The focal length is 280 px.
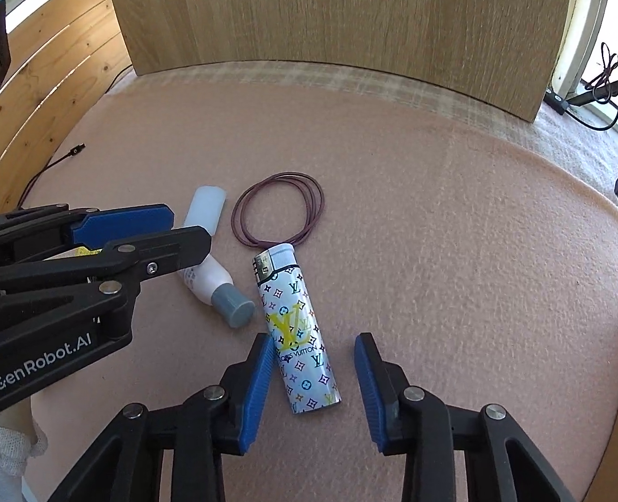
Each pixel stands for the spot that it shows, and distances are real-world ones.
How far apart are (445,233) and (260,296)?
107mm

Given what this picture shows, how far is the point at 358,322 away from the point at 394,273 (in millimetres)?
31

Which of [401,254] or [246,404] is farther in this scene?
[401,254]

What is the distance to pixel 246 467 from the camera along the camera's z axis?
105 millimetres

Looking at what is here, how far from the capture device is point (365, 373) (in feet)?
0.30

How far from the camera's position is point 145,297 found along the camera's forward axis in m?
0.15

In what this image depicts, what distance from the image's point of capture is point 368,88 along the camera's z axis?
0.21 m

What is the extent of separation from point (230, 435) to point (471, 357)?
0.11m

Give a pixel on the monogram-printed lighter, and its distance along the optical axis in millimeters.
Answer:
(295, 331), 120 millimeters

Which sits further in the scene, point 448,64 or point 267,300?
point 448,64

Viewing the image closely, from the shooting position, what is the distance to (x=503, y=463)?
0.04 m

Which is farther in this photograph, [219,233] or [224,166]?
[224,166]

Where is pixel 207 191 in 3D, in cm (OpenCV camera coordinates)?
(-6.3, -3.8, 16.2)

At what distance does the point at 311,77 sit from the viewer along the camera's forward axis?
0.737 ft

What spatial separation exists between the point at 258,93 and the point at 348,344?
8.89 inches

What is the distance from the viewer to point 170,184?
191 millimetres

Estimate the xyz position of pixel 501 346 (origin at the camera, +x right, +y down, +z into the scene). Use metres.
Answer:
(0.098, 0.047, 0.110)

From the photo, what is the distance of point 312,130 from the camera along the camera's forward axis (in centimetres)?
18.8
